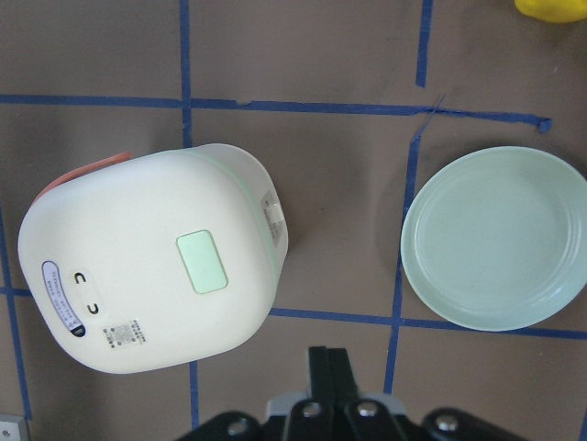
lens-to-spot at <382, 321> distance ... 49.9 cm
depth reading for the spot at <209, 47> ... 44.1 cm
the spot at <392, 153> depth value ... 45.0 cm
range the spot at <382, 321> to the spot at <315, 382> ... 38.5 cm
the spot at <407, 341> or the spot at <315, 382> farther away ... the spot at <407, 341>
